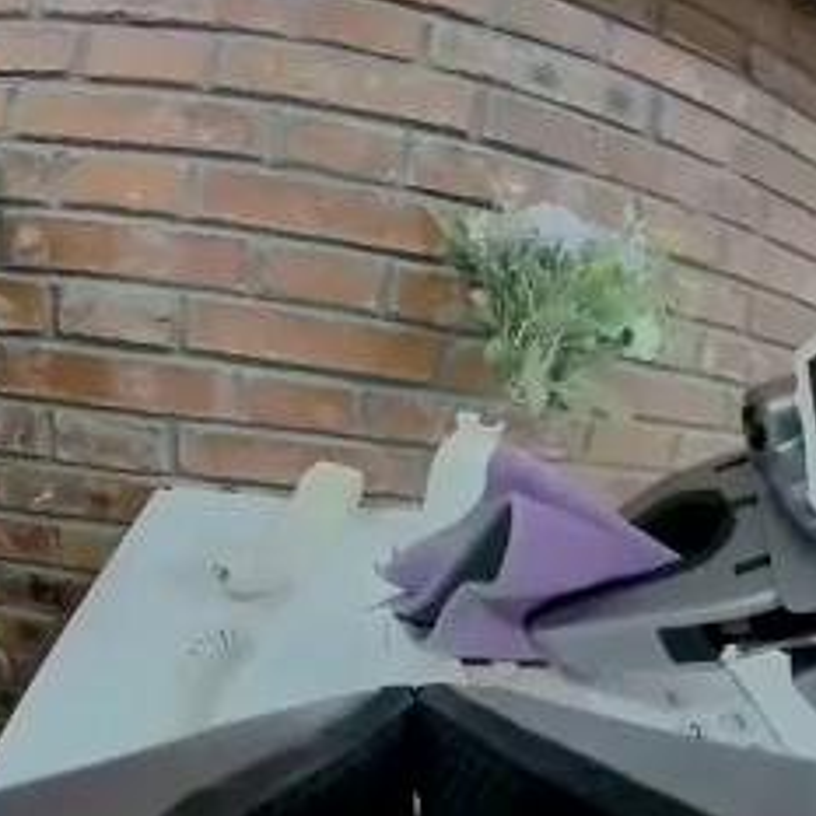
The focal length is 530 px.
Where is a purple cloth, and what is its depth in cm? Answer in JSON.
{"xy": [534, 544], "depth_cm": 19.1}
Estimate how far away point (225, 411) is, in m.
0.48
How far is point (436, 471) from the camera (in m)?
0.41
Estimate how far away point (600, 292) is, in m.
0.38
